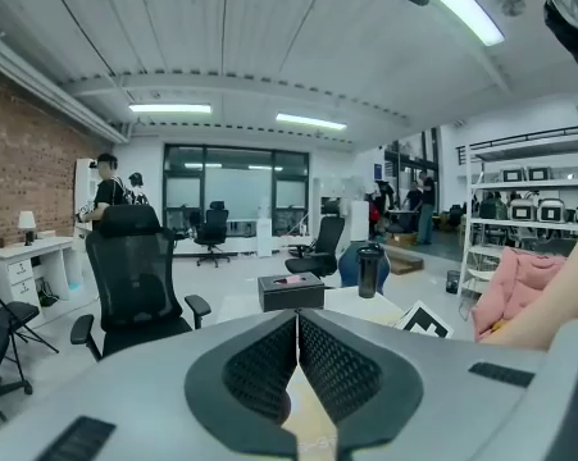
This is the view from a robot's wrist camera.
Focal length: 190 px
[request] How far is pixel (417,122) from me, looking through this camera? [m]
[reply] Roughly 2.974 m.
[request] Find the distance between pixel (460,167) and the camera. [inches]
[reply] That's 238.8 in.
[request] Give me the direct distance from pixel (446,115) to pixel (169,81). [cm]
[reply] Roughly 439.7 cm in a straight line.
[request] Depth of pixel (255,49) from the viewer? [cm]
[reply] That's 162.9 cm.
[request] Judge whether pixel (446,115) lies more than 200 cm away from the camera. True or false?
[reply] True.
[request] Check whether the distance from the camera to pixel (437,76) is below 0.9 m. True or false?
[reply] False.
